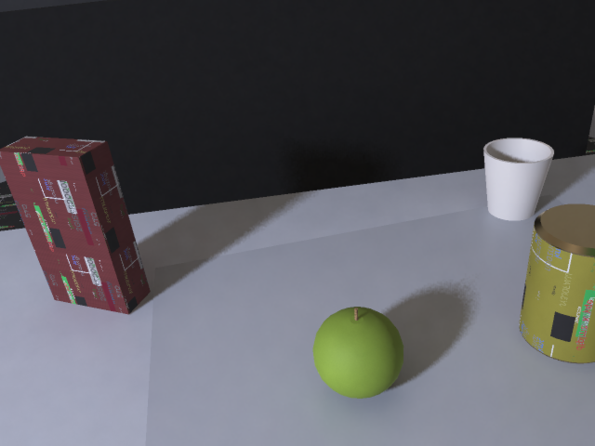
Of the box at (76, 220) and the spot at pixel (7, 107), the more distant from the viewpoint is the spot at pixel (7, 107).
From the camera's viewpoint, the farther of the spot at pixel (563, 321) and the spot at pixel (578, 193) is the spot at pixel (578, 193).
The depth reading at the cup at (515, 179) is 58.8cm.
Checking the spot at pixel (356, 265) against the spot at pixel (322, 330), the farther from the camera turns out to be the spot at pixel (356, 265).
